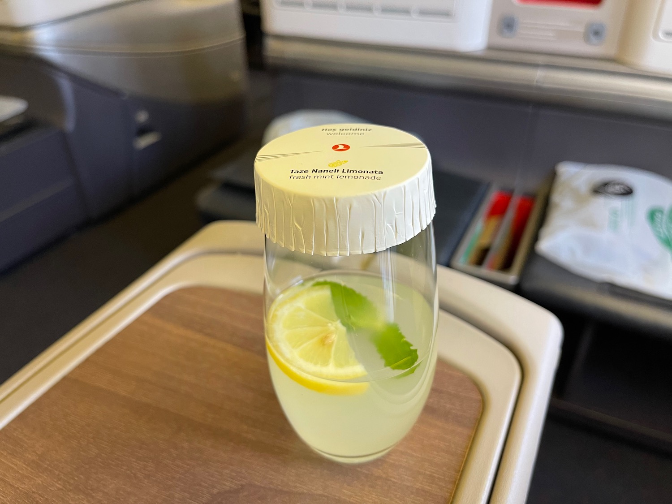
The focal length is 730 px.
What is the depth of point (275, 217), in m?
0.242
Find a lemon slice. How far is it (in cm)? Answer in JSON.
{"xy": [313, 342], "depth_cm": 27.2}
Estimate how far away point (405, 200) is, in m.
0.236
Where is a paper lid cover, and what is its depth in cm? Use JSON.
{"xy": [344, 189], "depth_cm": 23.2}
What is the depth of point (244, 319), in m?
0.363
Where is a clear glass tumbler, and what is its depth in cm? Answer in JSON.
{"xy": [351, 334], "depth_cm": 27.0}
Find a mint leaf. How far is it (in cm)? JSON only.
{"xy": [372, 326], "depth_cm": 26.9}
